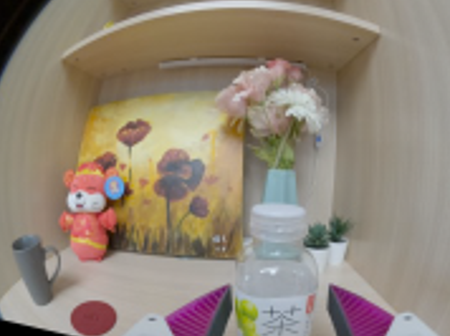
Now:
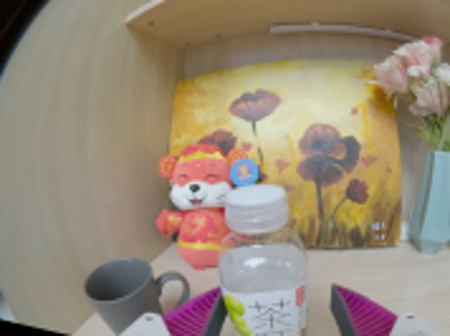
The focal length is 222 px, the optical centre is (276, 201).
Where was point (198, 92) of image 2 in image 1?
[101, 118]
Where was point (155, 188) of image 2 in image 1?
[63, 195]
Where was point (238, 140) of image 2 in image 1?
[118, 161]
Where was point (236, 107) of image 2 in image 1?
[121, 133]
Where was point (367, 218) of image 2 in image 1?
[208, 231]
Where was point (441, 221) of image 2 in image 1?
hidden
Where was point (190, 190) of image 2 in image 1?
[76, 197]
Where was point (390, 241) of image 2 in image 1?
[231, 253]
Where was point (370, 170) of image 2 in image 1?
[211, 188]
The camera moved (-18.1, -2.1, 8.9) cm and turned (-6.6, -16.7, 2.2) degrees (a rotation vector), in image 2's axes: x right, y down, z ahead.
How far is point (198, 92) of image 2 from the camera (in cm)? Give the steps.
Same point in image 1: (101, 118)
Lens distortion: too large to triangulate
Estimated depth ≈ 44.7 cm
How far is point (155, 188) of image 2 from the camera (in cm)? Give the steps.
Same point in image 1: (63, 195)
Lens distortion: too large to triangulate
Estimated depth ≈ 42.8 cm
